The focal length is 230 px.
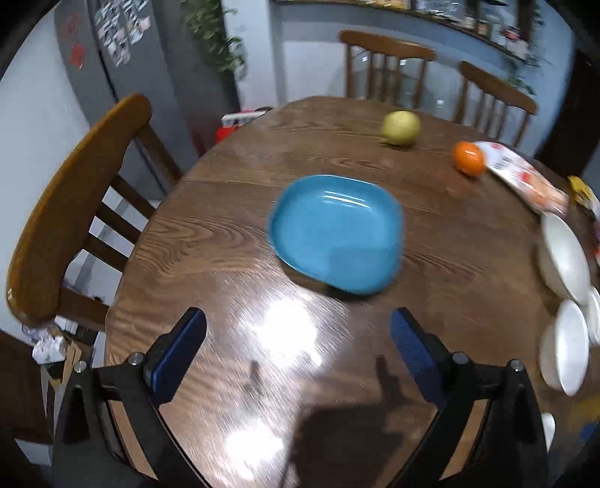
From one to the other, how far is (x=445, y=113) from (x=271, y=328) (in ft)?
4.732

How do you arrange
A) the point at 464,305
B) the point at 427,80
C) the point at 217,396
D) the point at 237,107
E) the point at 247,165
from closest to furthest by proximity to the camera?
the point at 217,396 < the point at 464,305 < the point at 247,165 < the point at 427,80 < the point at 237,107

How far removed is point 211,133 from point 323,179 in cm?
104.3

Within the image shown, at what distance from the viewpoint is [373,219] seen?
0.237 m

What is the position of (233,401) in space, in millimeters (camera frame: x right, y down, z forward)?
(-57, 130, 155)

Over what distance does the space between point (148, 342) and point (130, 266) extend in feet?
0.346

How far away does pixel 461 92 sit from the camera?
61.4cm

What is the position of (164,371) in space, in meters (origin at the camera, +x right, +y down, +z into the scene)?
(-0.051, 0.047, 0.065)

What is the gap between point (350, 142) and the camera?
33.4 centimetres

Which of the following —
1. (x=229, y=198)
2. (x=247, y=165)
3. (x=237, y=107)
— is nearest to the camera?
(x=229, y=198)

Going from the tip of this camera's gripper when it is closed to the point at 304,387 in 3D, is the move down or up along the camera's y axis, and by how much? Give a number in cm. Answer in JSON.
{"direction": "down", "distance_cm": 8.1}

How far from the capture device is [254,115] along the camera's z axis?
1.044 m

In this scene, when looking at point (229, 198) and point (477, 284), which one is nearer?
point (477, 284)

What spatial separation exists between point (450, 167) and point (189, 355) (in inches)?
16.01

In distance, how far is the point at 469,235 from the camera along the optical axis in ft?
0.764

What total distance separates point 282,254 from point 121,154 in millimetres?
350

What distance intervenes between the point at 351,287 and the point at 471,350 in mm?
143

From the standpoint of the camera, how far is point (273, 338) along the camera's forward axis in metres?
0.185

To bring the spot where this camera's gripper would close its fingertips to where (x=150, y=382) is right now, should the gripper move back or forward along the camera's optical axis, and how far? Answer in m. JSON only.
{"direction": "back", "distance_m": 0.073}

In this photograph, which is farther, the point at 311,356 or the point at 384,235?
the point at 384,235

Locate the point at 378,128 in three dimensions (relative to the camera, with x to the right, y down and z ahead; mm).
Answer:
(139, -211, 360)

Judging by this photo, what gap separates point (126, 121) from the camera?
0.278 metres

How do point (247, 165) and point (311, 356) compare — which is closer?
point (311, 356)

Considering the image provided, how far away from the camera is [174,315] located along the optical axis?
0.197 meters

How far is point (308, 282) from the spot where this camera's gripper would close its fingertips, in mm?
83

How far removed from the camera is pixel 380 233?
0.226 meters

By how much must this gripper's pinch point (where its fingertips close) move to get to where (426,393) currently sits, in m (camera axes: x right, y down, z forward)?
(0.049, 0.023, -0.064)
